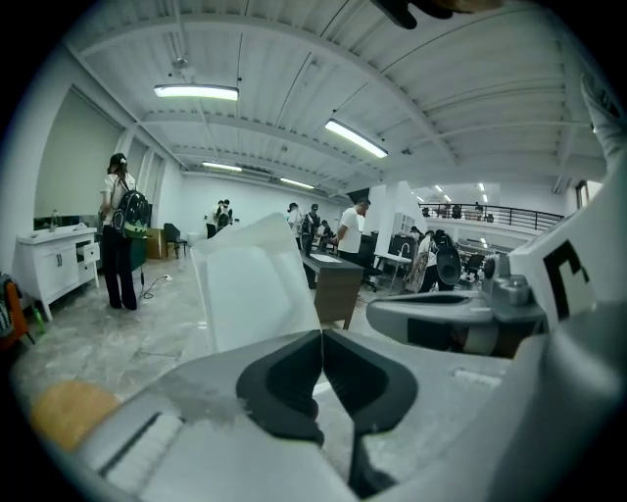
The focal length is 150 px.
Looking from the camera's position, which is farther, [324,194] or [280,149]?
[324,194]

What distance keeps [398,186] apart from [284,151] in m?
2.812

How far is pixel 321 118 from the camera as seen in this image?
1.831 metres

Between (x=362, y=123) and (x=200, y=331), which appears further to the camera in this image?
(x=362, y=123)

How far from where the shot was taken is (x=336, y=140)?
2.403 metres

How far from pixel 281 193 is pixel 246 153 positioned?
1.712m

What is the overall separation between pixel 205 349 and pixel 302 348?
4.462 ft

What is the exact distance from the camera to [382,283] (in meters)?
3.163

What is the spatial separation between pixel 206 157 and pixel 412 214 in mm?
6617

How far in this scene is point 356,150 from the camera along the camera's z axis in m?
2.611

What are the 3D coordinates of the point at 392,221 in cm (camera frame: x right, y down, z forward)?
(175.2, -82.9, 326.3)

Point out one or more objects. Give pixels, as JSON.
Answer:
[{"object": "white box", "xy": [257, 283]}]

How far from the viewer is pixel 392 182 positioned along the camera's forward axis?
309.9 centimetres

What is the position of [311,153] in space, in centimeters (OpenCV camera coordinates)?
(-17.3, -238.7, 304.5)

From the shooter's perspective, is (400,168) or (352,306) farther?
(400,168)

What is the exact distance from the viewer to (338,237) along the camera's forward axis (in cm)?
201.4

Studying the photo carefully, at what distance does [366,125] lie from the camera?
1813mm

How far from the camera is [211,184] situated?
12.462ft
